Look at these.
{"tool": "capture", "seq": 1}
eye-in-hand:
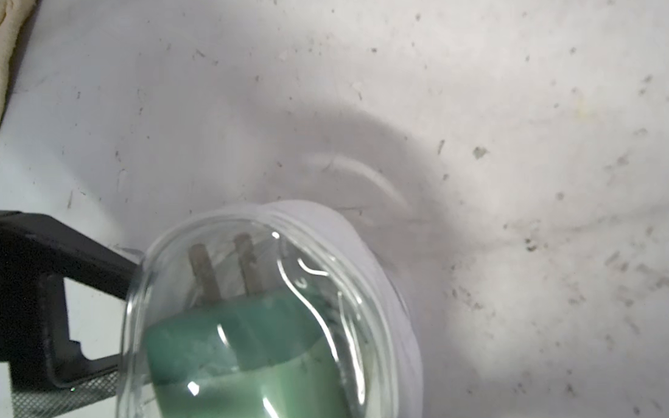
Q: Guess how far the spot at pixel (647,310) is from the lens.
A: The spot at pixel (647,310) appears at a camera distance of 0.075 m.
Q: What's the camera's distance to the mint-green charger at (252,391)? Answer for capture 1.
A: The depth of the mint-green charger at (252,391) is 0.097 m.
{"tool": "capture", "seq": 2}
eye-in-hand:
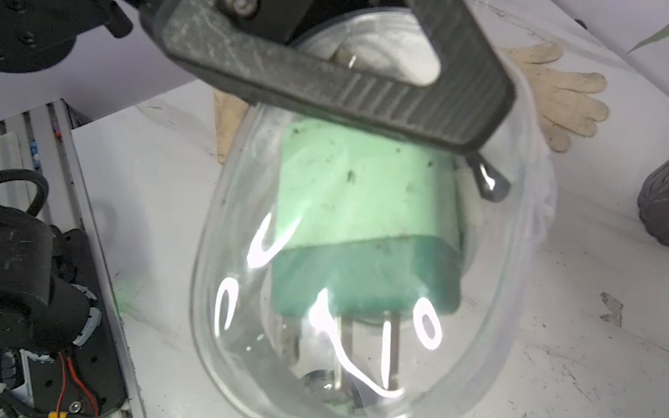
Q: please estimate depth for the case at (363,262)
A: The case at (363,262) is at a depth of 0.084 m.
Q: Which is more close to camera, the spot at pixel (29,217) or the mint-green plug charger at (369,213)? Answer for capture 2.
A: Comparing the spot at pixel (29,217) with the mint-green plug charger at (369,213), the nearer to the camera is the mint-green plug charger at (369,213).
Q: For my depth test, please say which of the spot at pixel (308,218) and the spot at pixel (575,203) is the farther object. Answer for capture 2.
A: Comparing how far the spot at pixel (308,218) and the spot at pixel (575,203) are from the camera, the farther is the spot at pixel (575,203).
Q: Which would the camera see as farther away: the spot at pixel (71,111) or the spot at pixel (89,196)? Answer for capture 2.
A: Between the spot at pixel (71,111) and the spot at pixel (89,196), the one lying at greater depth is the spot at pixel (71,111).
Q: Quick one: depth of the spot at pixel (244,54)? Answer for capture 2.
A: The distance from the camera to the spot at pixel (244,54) is 0.099 m.
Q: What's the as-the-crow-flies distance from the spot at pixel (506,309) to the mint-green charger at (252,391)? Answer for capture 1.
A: distance from the spot at pixel (506,309) to the mint-green charger at (252,391) is roughly 0.063 m
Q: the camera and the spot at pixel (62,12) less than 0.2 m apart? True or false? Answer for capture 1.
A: false
